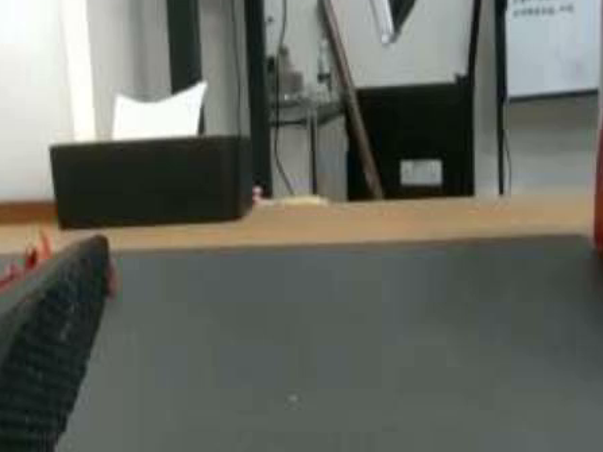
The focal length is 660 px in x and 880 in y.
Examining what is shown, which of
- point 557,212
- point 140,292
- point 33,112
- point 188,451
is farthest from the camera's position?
point 33,112

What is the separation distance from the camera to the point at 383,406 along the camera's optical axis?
299mm

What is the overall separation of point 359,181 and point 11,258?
237.5 centimetres

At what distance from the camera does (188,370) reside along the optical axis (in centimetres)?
35.8

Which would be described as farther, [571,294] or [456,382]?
[571,294]

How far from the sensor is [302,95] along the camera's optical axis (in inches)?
80.92

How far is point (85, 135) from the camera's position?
89.6 centimetres

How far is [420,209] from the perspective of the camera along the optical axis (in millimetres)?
766

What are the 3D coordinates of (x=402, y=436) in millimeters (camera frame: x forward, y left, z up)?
(273, -43, -66)

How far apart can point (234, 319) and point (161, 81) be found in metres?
0.761

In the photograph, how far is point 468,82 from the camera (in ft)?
9.050

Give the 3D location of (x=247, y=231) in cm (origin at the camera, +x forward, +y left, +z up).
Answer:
(70.8, 5.8, -0.5)

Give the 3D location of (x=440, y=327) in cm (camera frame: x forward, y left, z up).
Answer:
(39.5, -8.5, -4.6)

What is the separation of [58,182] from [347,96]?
2051mm

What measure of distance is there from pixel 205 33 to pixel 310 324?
792 millimetres

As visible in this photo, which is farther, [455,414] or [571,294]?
[571,294]

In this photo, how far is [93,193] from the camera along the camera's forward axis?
78.7cm

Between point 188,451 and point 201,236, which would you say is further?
point 201,236

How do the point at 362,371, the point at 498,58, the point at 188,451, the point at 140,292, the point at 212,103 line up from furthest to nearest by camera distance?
the point at 498,58 > the point at 212,103 > the point at 140,292 > the point at 362,371 > the point at 188,451

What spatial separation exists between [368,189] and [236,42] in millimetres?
1623

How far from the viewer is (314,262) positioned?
569 millimetres

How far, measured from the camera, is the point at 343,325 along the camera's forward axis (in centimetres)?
40.7

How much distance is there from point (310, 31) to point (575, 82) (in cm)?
108.5
